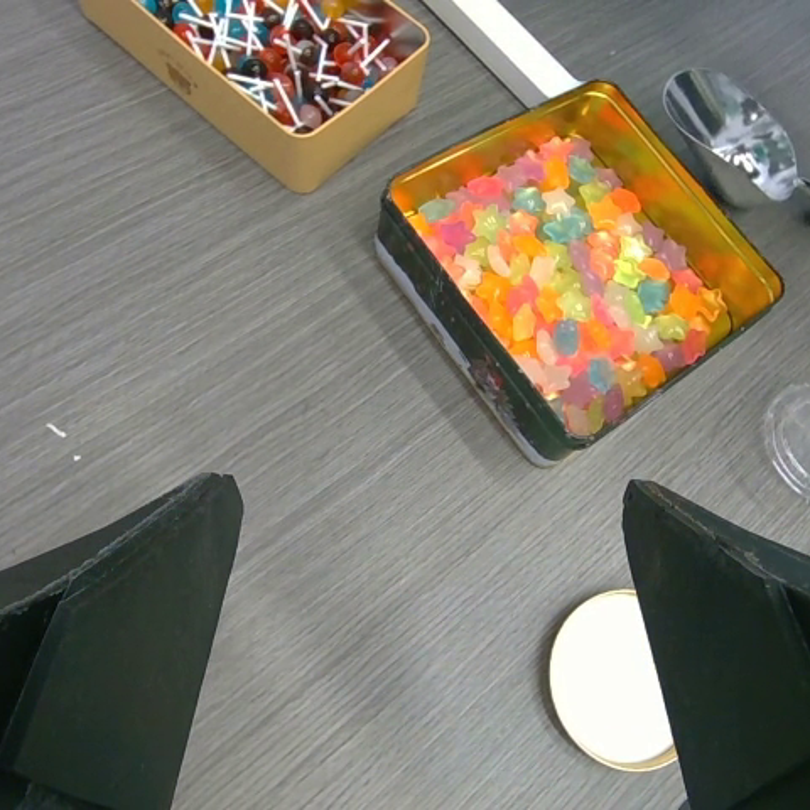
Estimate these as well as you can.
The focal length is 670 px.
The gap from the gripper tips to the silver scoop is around 372mm.
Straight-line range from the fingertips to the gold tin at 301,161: 271mm.
